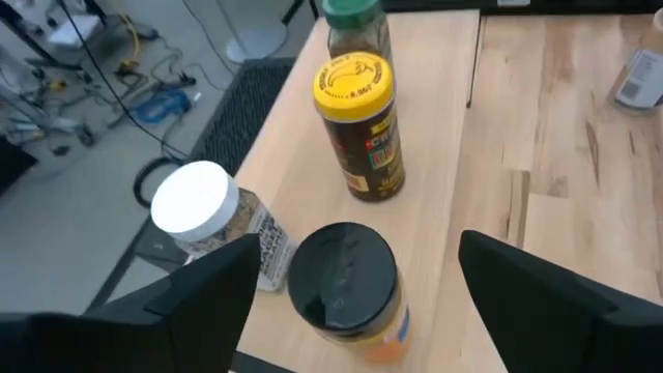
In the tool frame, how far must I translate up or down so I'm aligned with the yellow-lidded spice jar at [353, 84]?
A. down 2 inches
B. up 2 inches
B
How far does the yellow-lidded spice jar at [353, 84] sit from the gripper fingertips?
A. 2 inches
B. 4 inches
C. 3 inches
B
